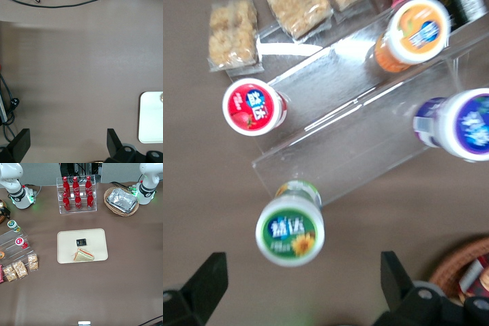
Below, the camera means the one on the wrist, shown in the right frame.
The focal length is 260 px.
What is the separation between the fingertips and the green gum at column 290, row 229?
Estimated at 0.053 metres.
